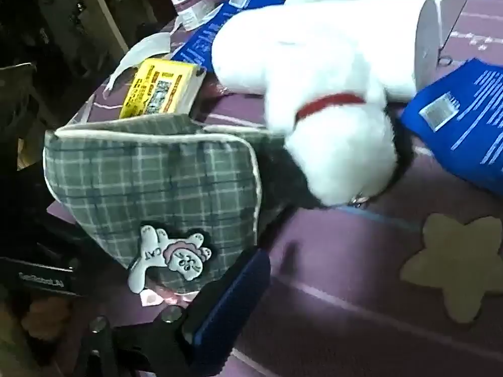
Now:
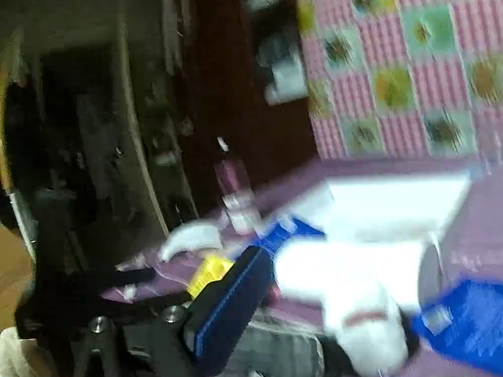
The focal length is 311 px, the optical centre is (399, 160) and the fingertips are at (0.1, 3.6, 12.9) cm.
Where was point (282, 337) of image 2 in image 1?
[185, 149]
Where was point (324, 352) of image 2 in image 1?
[260, 167]
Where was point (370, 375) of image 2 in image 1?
[338, 198]
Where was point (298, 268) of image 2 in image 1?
[243, 45]
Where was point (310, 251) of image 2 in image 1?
[261, 22]
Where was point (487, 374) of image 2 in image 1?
out of view
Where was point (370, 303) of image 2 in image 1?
[338, 80]
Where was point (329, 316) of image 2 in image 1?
[272, 104]
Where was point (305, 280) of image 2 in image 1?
[251, 60]
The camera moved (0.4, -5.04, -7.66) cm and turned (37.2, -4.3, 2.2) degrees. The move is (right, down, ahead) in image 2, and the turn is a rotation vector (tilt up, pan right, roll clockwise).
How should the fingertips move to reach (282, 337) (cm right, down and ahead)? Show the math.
In image 1: (185, 149)
Lens distortion: large, but it has little effect on this depth
Without the rotation = (185, 149) rotated by (-37.2, 4.3, -2.2) degrees = (179, 384)
Shift in x = 179 - 282 = -103 px
Pixels from centre = 179 - 399 = -220 px
Depth = (focal length × move right - pixels from centre × move ahead) / shift = (311 × 0.4 - (-220) × (-7.66)) / (-103) = (124.4 - 1685.2) / (-103) = -1560.8 / (-103) = 15.2 cm
Right of the camera ≈ -6.9 cm
Down from the camera ≈ 10.4 cm
Offset = (right, down, depth) - fingertips = (-6.9, 10.4, 15.2) - (0.1, 3.6, 12.9) = (-7.0, 6.8, 2.3) cm
Would closing now pinch that exact spot? no
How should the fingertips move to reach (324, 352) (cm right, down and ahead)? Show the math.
In image 1: (260, 167)
Lens distortion: too large to triangulate
Depth by eye ≈ 17.3 cm
Right of the camera ≈ -5.0 cm
Down from the camera ≈ 12.6 cm
Offset = (right, down, depth) - fingertips = (-5.0, 12.6, 17.3) - (0.1, 3.6, 12.9) = (-5.1, 9.0, 4.4) cm
Would closing now pinch that exact spot? no
